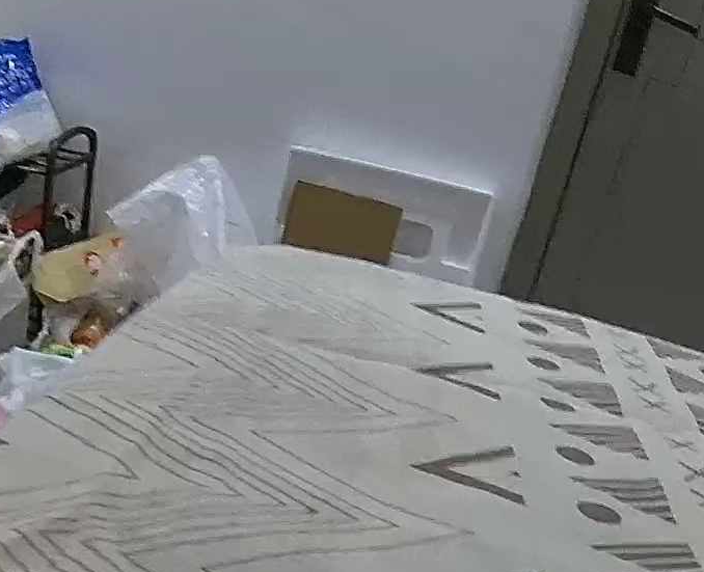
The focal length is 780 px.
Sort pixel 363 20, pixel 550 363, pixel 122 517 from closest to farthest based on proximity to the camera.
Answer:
1. pixel 122 517
2. pixel 550 363
3. pixel 363 20

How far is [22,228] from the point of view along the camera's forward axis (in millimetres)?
1652

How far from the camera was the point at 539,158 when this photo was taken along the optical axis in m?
1.65

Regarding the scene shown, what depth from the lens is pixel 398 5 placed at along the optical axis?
1.59m

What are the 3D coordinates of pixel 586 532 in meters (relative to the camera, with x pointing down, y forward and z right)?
(0.090, 0.267, 0.087)

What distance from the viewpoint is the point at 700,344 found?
1.70 m

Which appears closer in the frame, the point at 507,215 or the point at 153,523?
the point at 153,523

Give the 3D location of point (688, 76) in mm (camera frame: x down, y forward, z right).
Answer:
(-484, 1533, 712)

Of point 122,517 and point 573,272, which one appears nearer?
point 122,517

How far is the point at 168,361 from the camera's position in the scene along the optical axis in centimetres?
33.4

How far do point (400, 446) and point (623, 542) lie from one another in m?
0.10

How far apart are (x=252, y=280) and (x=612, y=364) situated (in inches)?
8.44

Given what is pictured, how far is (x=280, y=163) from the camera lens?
1.74 meters

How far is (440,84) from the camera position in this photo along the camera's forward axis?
1.64 m

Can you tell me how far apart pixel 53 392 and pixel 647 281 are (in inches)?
62.89

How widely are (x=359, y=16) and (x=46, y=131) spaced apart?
745mm

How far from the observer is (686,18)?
1494 mm

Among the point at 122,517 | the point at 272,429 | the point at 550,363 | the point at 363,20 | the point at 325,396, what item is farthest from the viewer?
the point at 363,20

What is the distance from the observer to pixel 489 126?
1.65 meters

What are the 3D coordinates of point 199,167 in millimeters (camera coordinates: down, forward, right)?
(-256, 1605, -321)

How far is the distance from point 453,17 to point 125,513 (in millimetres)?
1528

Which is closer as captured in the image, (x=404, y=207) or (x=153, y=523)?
(x=153, y=523)

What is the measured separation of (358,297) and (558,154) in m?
1.30
